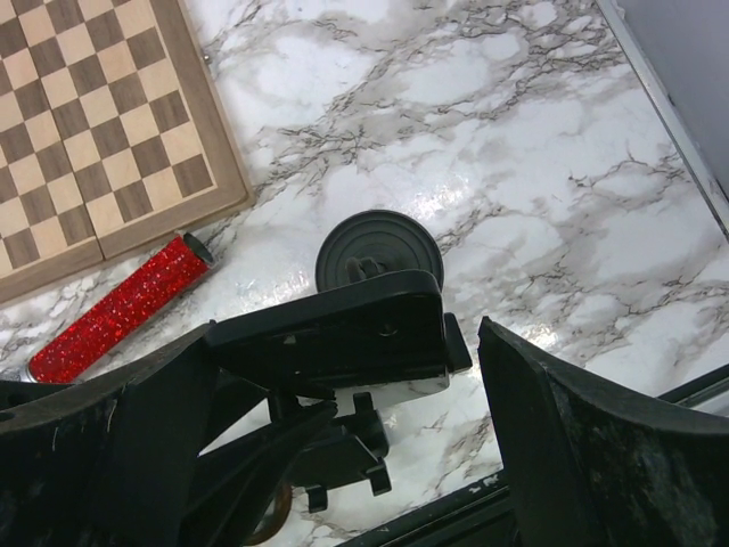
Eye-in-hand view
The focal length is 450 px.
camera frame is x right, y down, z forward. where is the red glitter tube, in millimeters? (-215, 28, 385)
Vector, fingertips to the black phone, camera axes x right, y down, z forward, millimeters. (-5, -5, -18)
